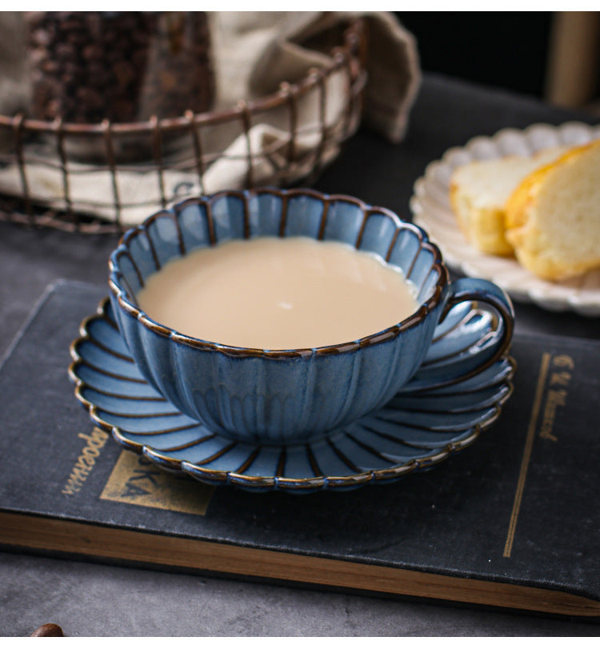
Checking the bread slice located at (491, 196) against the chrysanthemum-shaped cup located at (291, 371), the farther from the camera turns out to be the bread slice.
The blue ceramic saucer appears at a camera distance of 16.6 inches.
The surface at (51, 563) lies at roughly 16.5 inches from the camera.
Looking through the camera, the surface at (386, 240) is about 18.3 inches away.
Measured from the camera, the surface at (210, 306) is 17.4 inches away.
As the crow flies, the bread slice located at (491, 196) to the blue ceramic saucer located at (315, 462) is 7.4 inches.
